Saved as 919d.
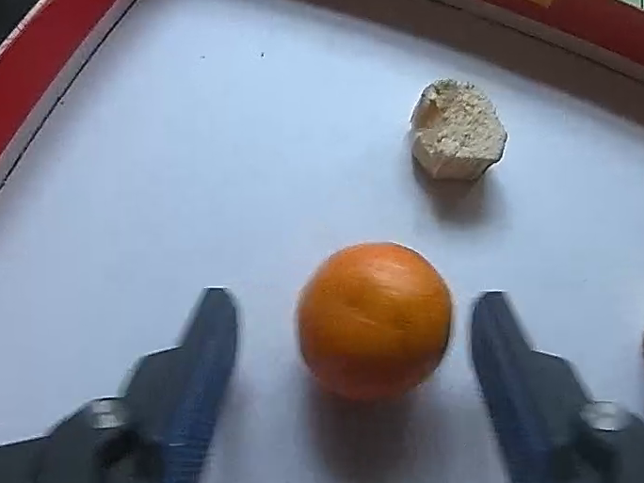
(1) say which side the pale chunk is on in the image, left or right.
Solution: right
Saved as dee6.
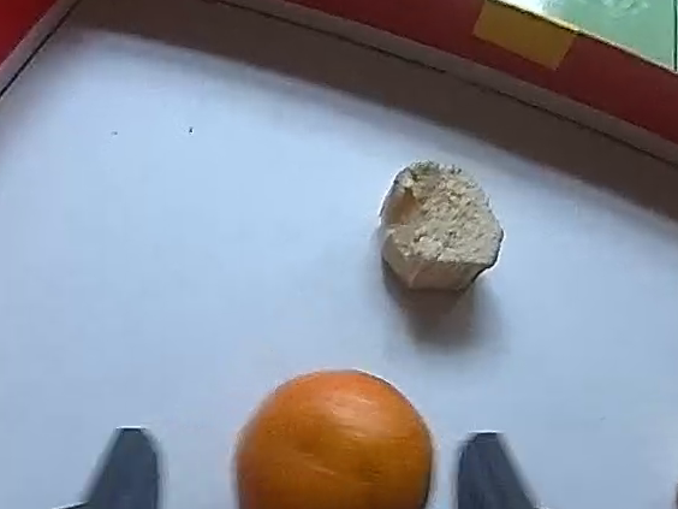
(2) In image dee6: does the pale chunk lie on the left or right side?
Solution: right
